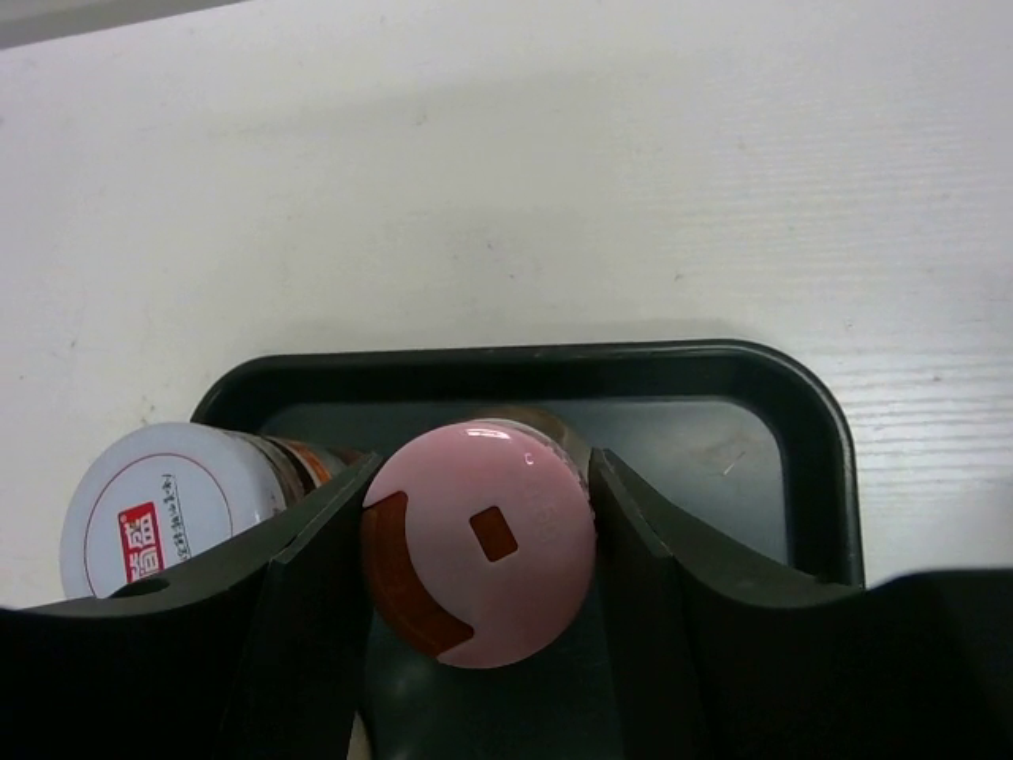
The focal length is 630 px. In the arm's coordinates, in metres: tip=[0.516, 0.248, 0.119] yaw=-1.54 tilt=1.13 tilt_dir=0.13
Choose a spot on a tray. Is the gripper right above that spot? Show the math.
Tray: pixel (725, 423)
Spot straight below the gripper: (488, 466)
Gap right in the image: about 0.064 m
Gap up in the image: about 0.022 m
Image right, in the arm's axes = (cos(yaw), sin(yaw)) = (cos(-1.54), sin(-1.54)) = (0.031, -1.000)
Image up, in the arm's axes = (-sin(yaw), cos(yaw)) = (1.000, 0.031)
Move = gap right * image right + gap up * image up = 0.064 * (0.031, -1.000) + 0.022 * (1.000, 0.031) = (0.024, -0.063) m
New position = tip + move = (0.516, 0.248) + (0.024, -0.063) = (0.540, 0.185) m
Distance to move = sqrt(0.024^2 + (-0.063)^2) = 0.067 m
Lined up (within 0.02 m)? 0.067 >= 0.02, so no
